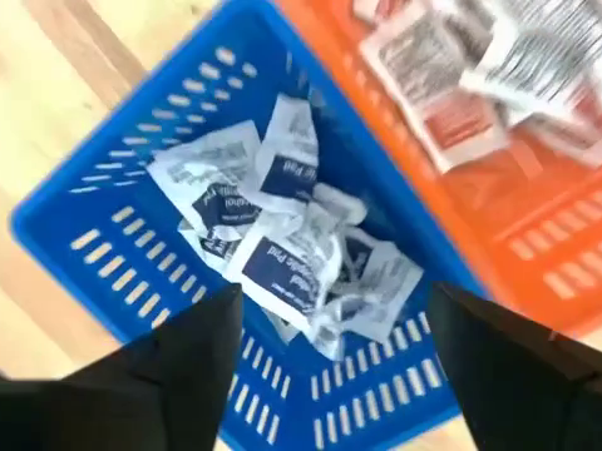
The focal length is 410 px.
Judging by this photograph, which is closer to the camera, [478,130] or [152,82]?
[152,82]

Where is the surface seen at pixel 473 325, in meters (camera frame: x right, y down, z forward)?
(0.035, 0.020, 0.083)

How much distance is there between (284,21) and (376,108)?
34 millimetres

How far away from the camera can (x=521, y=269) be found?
16.1cm

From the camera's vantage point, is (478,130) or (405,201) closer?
(405,201)

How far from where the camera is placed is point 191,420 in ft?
0.225

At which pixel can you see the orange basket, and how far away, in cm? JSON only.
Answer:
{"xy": [593, 188], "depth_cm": 16.5}

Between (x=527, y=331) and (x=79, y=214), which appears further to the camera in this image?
(x=79, y=214)

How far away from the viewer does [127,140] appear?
0.432 ft

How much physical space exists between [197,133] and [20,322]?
14.7 centimetres

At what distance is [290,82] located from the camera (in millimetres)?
162

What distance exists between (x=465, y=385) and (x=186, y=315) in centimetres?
6.1

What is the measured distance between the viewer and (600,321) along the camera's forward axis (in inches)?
5.11

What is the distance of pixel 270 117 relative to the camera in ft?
0.553

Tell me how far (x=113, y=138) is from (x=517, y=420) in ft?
0.406

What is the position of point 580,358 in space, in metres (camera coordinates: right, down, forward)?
(0.044, 0.021, 0.064)

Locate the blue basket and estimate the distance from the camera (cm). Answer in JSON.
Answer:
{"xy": [142, 251], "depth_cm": 17.2}

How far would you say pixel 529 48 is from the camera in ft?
0.436

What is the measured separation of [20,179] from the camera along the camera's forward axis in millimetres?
187
